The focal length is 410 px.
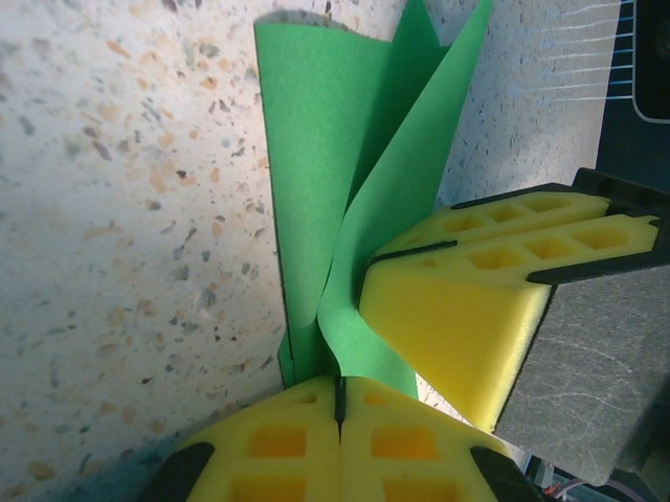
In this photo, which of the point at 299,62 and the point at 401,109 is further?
the point at 401,109

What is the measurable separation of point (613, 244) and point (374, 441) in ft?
0.22

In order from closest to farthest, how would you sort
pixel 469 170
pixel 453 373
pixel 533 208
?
1. pixel 453 373
2. pixel 533 208
3. pixel 469 170

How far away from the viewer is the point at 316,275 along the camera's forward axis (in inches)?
3.41

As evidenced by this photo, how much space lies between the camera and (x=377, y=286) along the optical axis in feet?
0.31

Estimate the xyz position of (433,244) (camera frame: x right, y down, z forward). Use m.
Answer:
(0.024, -0.002, 0.098)

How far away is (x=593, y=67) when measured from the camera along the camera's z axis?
0.36m

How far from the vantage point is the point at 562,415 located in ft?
0.28

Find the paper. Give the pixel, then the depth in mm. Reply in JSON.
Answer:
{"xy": [326, 158], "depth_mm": 83}

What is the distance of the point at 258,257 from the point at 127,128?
3.1 cm

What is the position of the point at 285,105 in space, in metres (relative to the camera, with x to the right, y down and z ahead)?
(-0.009, -0.026, 0.073)

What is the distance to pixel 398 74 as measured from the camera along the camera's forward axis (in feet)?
0.33

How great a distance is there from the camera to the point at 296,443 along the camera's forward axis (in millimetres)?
71

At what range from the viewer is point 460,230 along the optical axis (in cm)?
11.2

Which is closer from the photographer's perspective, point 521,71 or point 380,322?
point 380,322

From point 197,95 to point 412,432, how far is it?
0.213ft

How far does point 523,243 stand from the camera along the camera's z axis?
9.2 cm

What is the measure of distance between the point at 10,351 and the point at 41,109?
28mm
